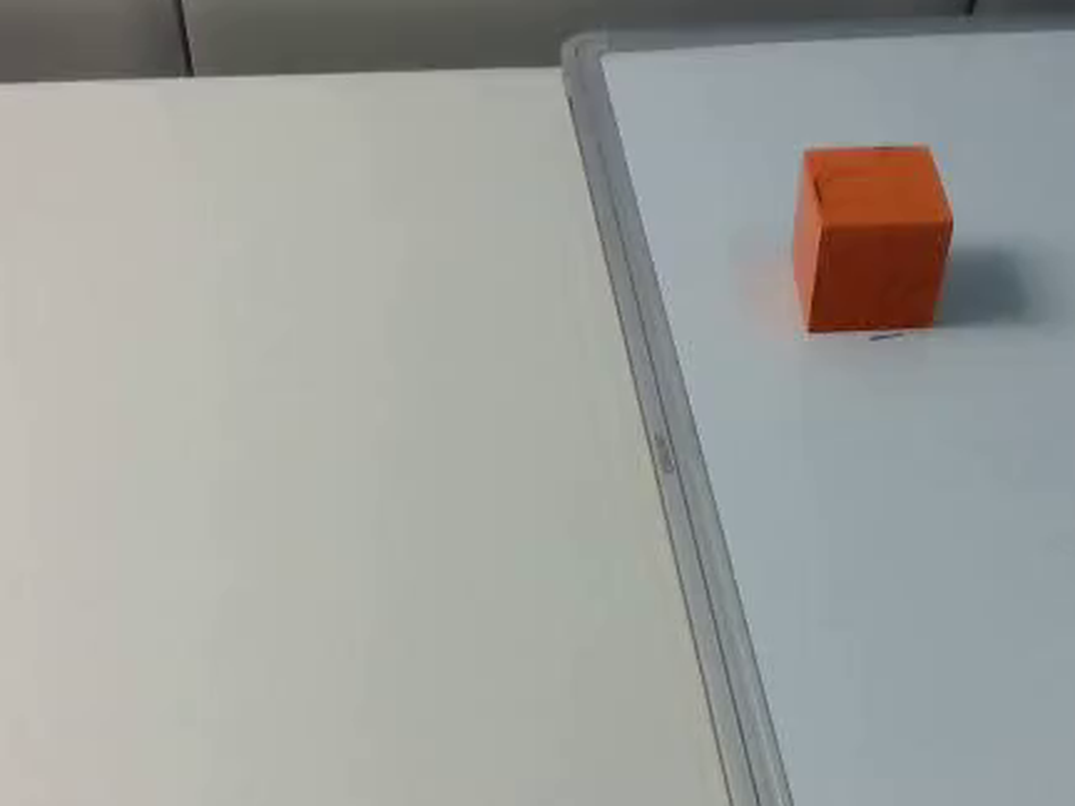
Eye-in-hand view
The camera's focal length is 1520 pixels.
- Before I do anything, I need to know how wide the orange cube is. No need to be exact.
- I'd say 0.06 m.
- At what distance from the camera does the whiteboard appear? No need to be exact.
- I'd estimate 0.49 m.
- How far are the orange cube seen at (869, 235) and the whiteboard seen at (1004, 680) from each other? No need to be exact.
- Roughly 0.18 m in a straight line.
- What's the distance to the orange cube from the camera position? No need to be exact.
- It's roughly 0.57 m from the lens.
